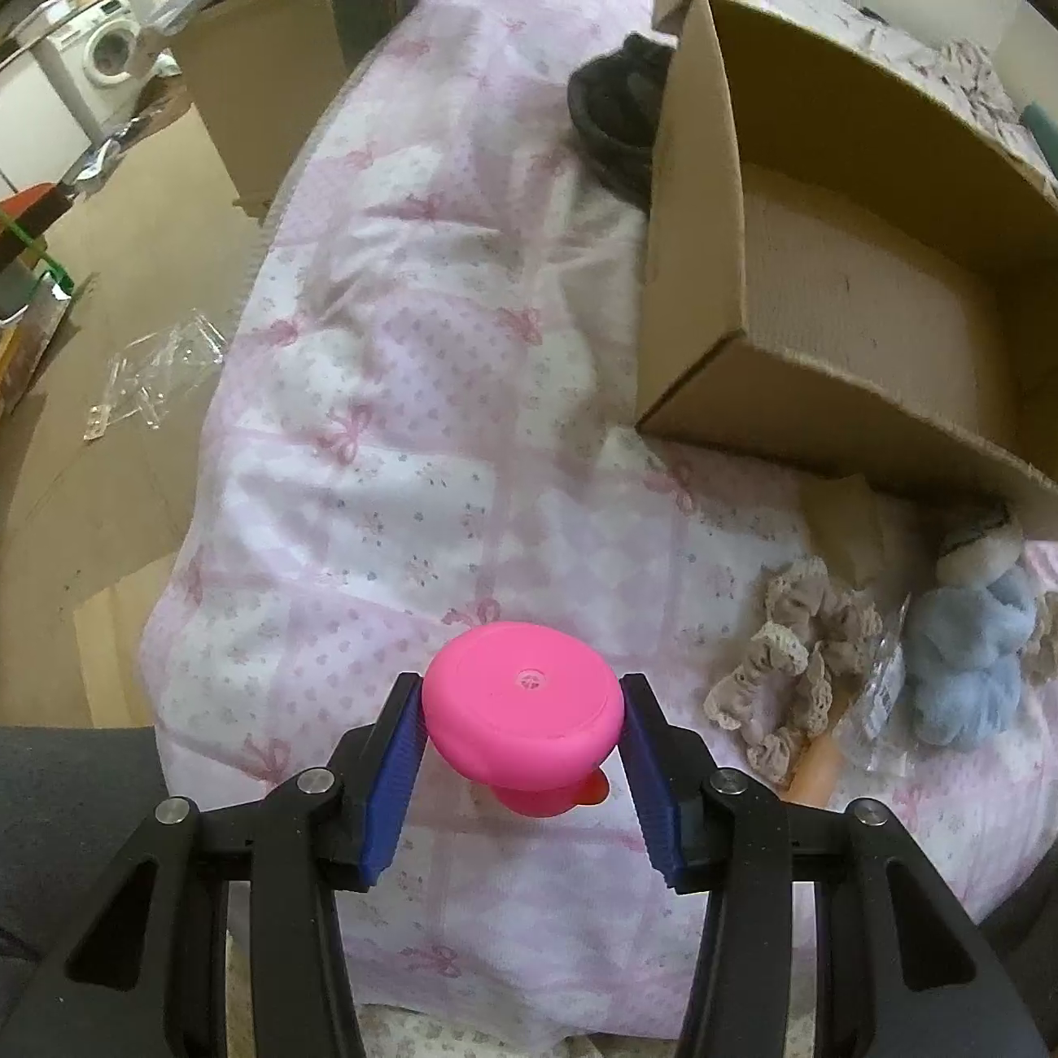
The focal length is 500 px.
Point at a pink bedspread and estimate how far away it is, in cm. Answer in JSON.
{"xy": [382, 423], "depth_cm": 17.6}
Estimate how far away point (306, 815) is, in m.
0.07
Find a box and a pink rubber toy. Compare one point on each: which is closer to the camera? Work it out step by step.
Box: pixel (835, 439), depth ≈ 13.6 cm
Pink rubber toy: pixel (522, 707), depth ≈ 9.7 cm
Comparison: 9.7 < 13.6
Closer: pink rubber toy
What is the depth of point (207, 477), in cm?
19.1
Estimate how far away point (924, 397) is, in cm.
19.1
